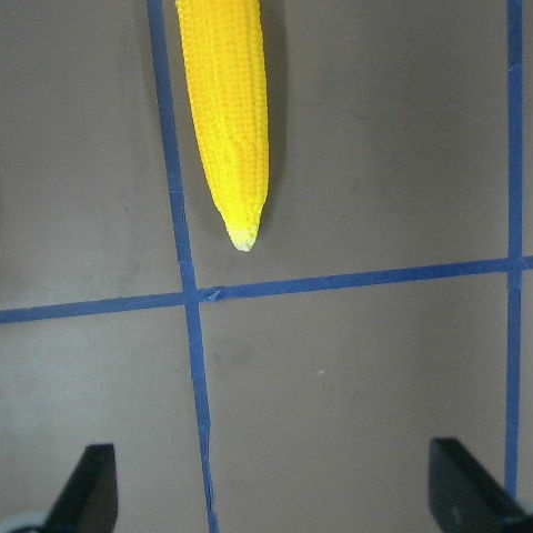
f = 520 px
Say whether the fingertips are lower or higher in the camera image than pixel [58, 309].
lower
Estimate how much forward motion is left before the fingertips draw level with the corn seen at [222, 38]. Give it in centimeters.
15.4 cm
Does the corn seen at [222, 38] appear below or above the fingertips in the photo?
above
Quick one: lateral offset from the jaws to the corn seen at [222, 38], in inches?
left 0.7 in
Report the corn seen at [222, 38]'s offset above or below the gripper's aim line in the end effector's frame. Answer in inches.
up 6.9 in
